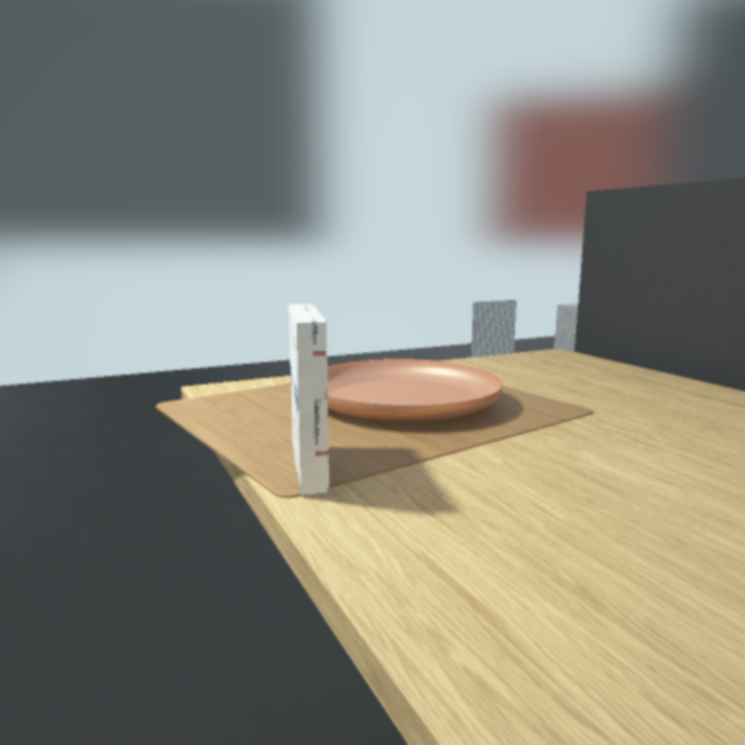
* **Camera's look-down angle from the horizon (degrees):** 13
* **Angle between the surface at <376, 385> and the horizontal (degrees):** 2
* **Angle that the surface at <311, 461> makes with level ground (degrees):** 90
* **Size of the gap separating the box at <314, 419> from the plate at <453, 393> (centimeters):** 6.8
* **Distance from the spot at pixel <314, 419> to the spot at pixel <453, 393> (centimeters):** 34.4
